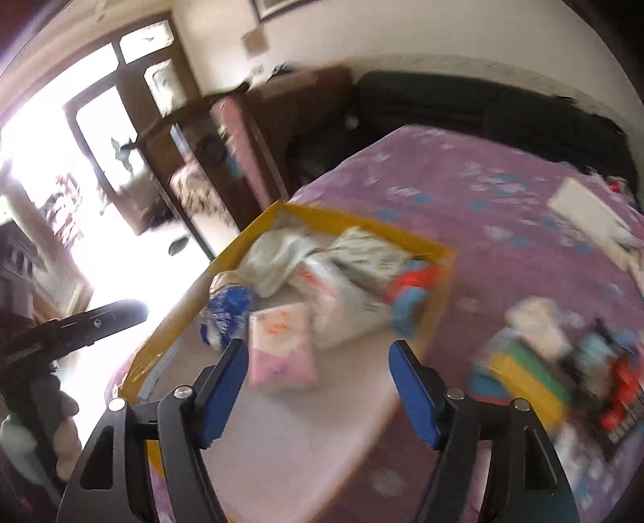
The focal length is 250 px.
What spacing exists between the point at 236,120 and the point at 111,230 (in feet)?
8.268

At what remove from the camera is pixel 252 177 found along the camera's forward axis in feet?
4.069

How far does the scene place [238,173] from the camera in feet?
2.367

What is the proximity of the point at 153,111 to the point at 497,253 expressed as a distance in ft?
10.202

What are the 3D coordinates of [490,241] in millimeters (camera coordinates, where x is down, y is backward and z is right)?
(-44, -247, 210)

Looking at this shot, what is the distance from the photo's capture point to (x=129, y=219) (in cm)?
216.6

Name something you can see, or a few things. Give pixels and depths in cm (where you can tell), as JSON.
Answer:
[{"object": "blue-and-clear plastic packet", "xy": [226, 317]}, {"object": "yellow-rimmed tray", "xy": [181, 322], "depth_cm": 24.6}, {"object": "patterned tissue pack", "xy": [370, 257], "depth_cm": 22.9}, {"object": "pink rose tissue pack", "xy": [281, 345], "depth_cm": 20.0}]

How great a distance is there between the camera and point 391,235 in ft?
0.789

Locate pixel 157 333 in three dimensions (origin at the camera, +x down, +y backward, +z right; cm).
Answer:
(6.1, -22.4, -17.5)

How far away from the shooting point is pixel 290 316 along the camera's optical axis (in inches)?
8.50

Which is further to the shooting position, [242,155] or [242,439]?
[242,155]

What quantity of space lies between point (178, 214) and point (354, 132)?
108.4 cm

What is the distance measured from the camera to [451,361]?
0.595ft

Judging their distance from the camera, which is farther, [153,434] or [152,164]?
[152,164]

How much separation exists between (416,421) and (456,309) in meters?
0.169

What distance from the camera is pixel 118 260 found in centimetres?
209.4

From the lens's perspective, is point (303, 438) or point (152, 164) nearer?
point (303, 438)

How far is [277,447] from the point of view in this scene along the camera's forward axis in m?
0.165
